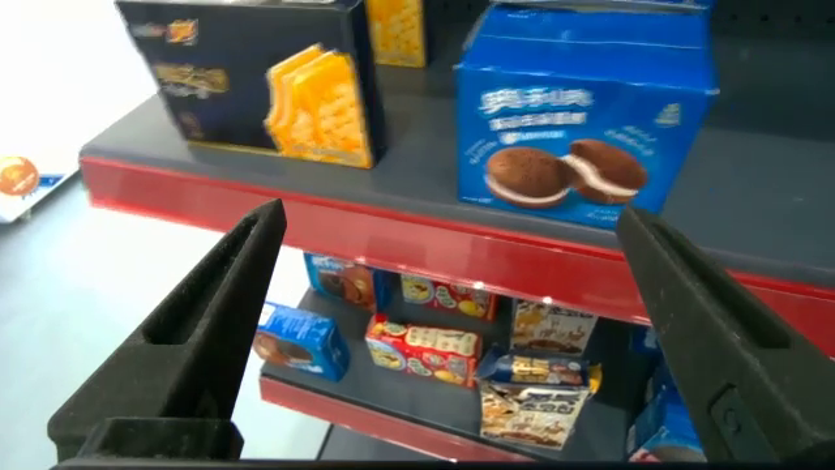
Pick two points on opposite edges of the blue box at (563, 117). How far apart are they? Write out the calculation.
Physical size ≈ 12.0 cm
Opposite edges: (458, 112), (700, 124)
Size in the image = √((700 - 458)² + (124 - 112)²) = 242 px
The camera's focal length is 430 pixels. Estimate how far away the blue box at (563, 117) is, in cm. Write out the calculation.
Depth = focal length × physical size / size in the image = 430 × 12.0 / 242 = 21.3 cm
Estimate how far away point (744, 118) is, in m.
0.315
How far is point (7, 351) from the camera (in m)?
1.225
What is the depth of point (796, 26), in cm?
38.7
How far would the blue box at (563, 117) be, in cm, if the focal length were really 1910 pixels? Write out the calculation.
Depth = focal length × physical size / size in the image = 1910 × 12.0 / 242 = 94.7 cm
